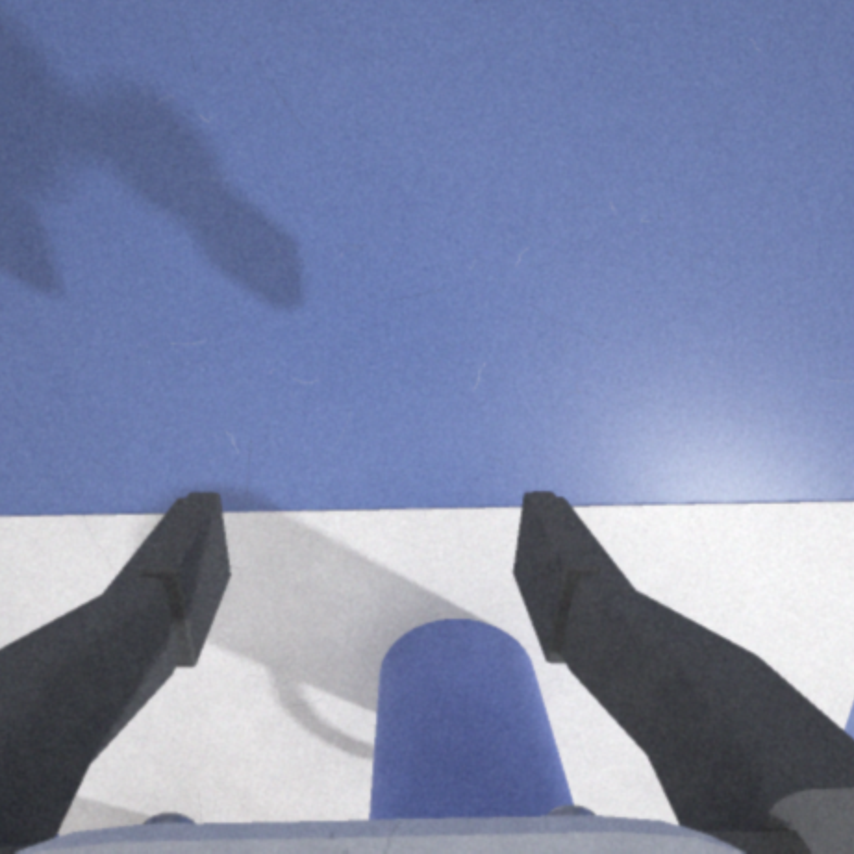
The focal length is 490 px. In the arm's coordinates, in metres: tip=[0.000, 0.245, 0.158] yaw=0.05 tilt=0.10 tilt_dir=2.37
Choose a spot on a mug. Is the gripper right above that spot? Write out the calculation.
Mug: pixel (462, 728)
Where the gripper would land: (388, 416)
Offset right in the image ≈ 0.028 m
Offset up in the image ≈ -0.090 m
Image right, in the arm's axes = (cos(yaw), sin(yaw)) = (cos(0.05), sin(0.05)) = (0.999, 0.050)
Image up, in the arm's axes = (-sin(yaw), cos(yaw)) = (-0.050, 0.999)
Move = offset right × image right + offset up × image up = 0.028 × (0.999, 0.050) + (-0.090) × (-0.050, 0.999) = (0.032, -0.089) m
Target = tip + move = (0.000, 0.245) + (0.032, -0.089) = (0.032, 0.156) m
Distance to move = √(0.032² + (-0.089)²) = 0.095 m
Lined up (within 0.02 m)? 0.095 ≥ 0.02, so no
